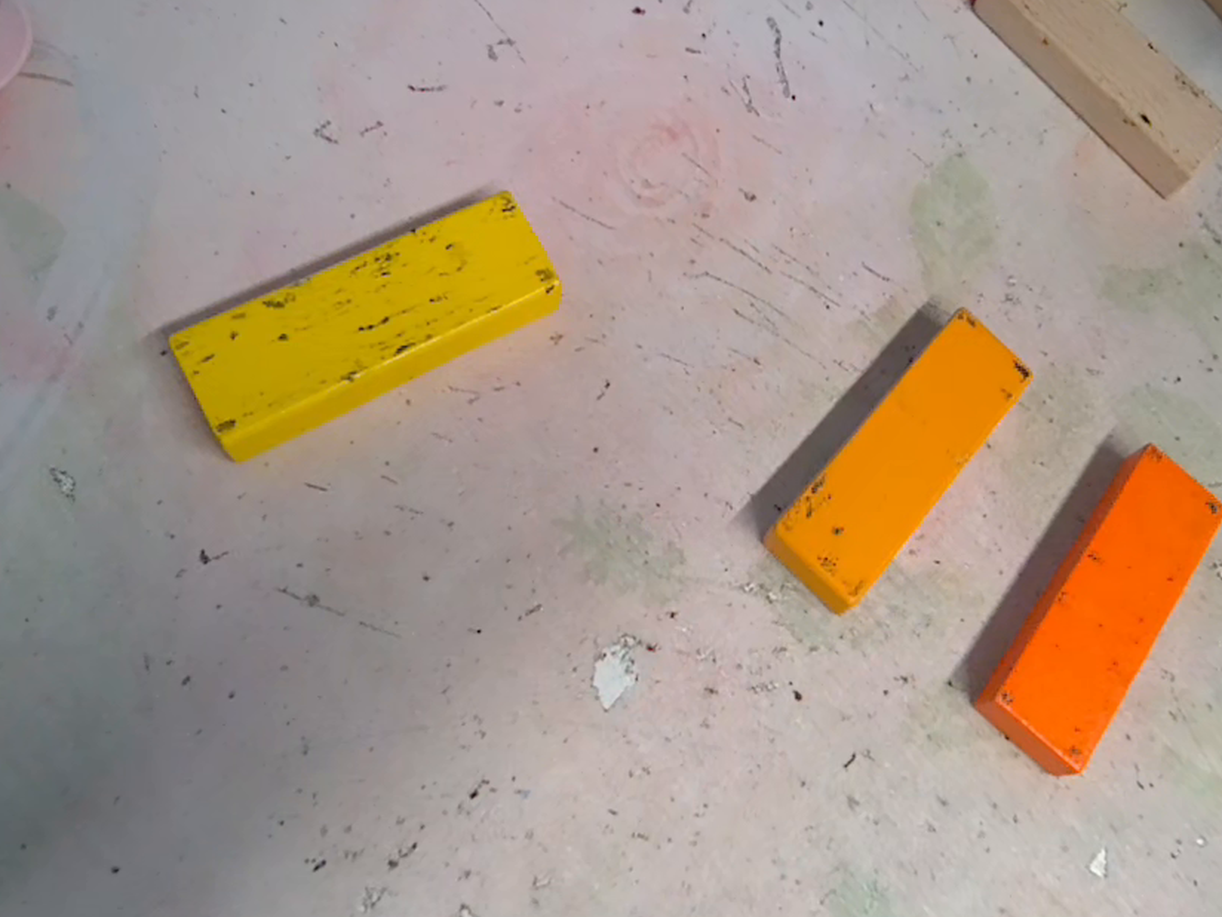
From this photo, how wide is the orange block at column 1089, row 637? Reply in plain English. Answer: Somewhere near 1.2 inches.
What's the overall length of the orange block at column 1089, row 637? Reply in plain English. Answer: 3.5 inches.
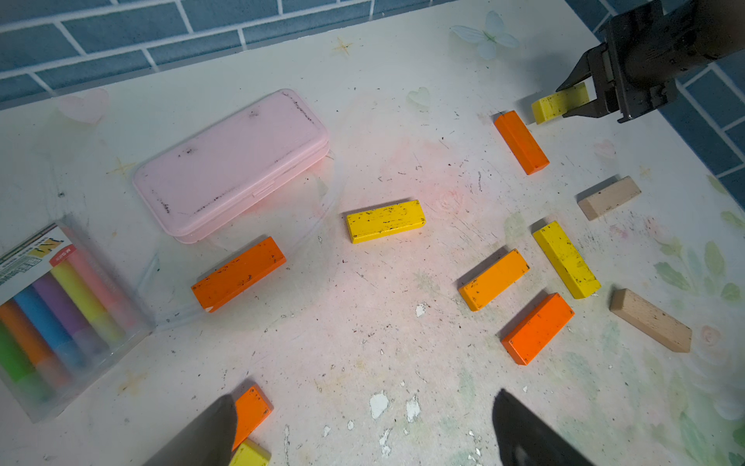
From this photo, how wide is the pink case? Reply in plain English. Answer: Somewhere near 3.6 inches.
